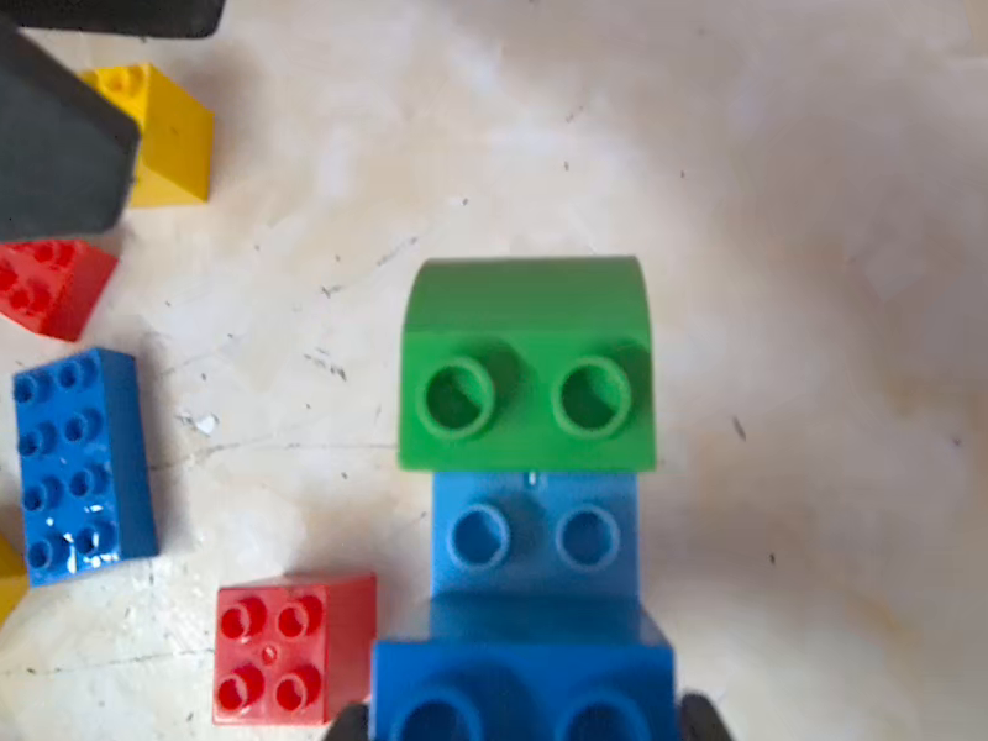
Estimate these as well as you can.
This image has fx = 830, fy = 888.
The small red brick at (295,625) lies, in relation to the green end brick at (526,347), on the left side of it in the image.
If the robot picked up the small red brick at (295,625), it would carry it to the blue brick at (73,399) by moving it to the left in the frame.
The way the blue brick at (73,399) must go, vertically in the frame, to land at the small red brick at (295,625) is down.
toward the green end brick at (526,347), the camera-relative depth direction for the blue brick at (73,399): closer
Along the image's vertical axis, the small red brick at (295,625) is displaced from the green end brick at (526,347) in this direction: down.
